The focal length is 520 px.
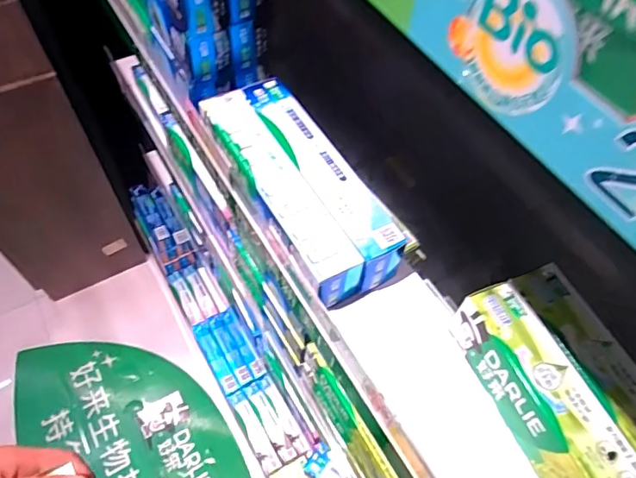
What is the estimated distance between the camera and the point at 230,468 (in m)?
1.28

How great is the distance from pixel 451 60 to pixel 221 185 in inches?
12.86

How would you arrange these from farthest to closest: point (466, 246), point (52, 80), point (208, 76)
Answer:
point (52, 80), point (466, 246), point (208, 76)

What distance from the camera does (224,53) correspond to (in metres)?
0.52

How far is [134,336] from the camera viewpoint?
1567 millimetres

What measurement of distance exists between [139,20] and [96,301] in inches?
44.57

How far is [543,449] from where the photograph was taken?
0.36 meters

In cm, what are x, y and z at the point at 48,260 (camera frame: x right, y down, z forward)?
(-77.2, 6.1, 148.0)

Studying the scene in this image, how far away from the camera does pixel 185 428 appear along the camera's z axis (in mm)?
1344

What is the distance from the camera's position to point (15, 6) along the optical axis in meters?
0.90

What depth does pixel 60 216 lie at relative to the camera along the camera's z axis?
1.41 m

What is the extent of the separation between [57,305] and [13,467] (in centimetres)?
132.3

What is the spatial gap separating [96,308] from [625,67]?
1.59 meters

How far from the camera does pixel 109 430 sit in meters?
1.33

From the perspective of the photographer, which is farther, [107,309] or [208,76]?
[107,309]

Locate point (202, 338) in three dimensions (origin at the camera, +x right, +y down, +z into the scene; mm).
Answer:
(-274, 235, 1219)

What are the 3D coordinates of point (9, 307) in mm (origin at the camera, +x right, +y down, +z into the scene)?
(-913, 203, 1526)

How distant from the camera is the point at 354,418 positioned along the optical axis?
1.763 feet

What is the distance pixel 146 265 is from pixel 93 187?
305mm

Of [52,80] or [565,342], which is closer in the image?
[565,342]

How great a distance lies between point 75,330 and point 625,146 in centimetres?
161.9

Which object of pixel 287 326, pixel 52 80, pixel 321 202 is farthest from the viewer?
pixel 52 80

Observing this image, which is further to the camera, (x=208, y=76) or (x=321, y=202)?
(x=208, y=76)
